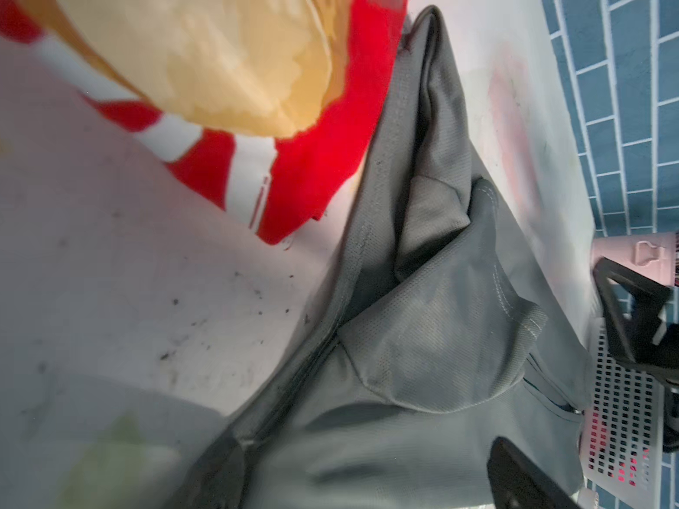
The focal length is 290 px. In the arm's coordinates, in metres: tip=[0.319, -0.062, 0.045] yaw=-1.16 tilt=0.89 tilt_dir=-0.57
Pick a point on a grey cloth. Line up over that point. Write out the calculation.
Grey cloth: pixel (399, 390)
Spot straight below the gripper: (308, 421)
Offset right in the picture ≈ 0.044 m
Offset up in the picture ≈ 0.001 m
Picture right, in the arm's axes = (cos(yaw), sin(yaw)) = (cos(-1.16), sin(-1.16)) = (0.399, -0.917)
Picture up, in the arm's axes = (-sin(yaw), cos(yaw)) = (0.917, 0.399)
Move = offset right × picture right + offset up × picture up = 0.044 × (0.399, -0.917) + 0.001 × (0.917, 0.399) = (0.018, -0.040) m
New position = tip + move = (0.319, -0.062) + (0.018, -0.040) = (0.337, -0.102) m
Length of the move = √(0.018² + (-0.040)²) = 0.044 m
Lined up before the move (within 0.02 m)? 0.044 ≥ 0.02, so no
